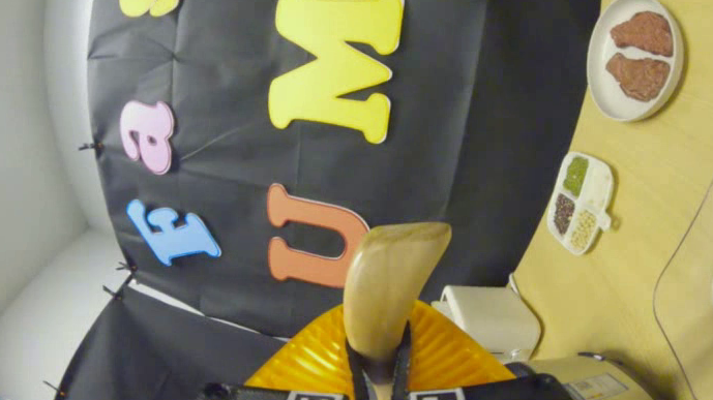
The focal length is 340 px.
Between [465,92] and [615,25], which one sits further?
[465,92]

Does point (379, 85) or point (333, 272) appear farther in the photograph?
point (333, 272)

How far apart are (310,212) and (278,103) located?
0.307 metres

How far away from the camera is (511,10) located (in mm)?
514

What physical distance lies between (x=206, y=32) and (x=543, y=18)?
0.785 meters

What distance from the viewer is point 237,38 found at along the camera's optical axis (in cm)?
66.9

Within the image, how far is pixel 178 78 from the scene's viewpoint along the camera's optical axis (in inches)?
29.12

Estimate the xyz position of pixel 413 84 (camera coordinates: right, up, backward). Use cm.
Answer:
(11.6, 26.6, -63.6)

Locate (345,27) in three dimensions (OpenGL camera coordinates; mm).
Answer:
(-28, 407, -612)

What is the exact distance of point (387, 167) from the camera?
28.62 inches

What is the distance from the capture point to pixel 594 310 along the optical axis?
0.401m

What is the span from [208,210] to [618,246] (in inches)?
37.88

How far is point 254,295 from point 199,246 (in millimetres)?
242

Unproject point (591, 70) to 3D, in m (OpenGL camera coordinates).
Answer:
(0.405, 0.241, -0.428)

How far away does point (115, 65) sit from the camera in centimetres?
75.0

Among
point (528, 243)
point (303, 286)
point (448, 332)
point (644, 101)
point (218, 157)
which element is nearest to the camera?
point (448, 332)

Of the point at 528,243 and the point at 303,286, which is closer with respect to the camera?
the point at 528,243

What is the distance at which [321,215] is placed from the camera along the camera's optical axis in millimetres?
817

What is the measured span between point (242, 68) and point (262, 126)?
16.8 cm

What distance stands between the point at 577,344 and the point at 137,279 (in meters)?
1.436

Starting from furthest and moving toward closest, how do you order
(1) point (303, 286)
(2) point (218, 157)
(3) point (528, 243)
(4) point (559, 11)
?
(1) point (303, 286), (2) point (218, 157), (3) point (528, 243), (4) point (559, 11)

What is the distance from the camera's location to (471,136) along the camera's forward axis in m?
0.649

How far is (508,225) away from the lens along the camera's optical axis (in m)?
0.711
